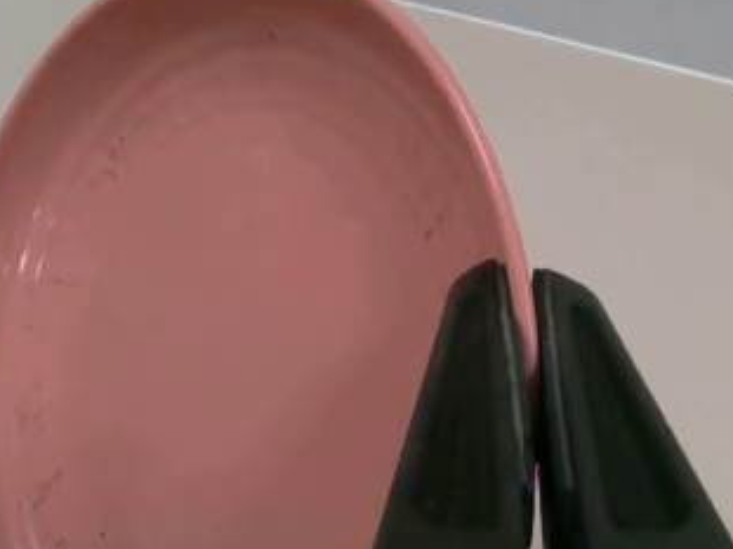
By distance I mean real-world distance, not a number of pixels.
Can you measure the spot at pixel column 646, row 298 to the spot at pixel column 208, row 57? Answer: ~41 cm.
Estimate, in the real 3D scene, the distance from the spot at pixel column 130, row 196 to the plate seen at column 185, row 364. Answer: ~4 cm.
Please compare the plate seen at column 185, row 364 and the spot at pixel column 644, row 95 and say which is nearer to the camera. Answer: The plate seen at column 185, row 364.
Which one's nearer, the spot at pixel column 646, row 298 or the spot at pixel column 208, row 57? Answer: The spot at pixel column 208, row 57.
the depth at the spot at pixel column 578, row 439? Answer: ~9 cm.
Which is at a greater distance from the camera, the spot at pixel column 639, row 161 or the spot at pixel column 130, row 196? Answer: The spot at pixel column 639, row 161.
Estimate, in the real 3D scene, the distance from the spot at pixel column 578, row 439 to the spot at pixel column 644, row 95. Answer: ~63 cm.
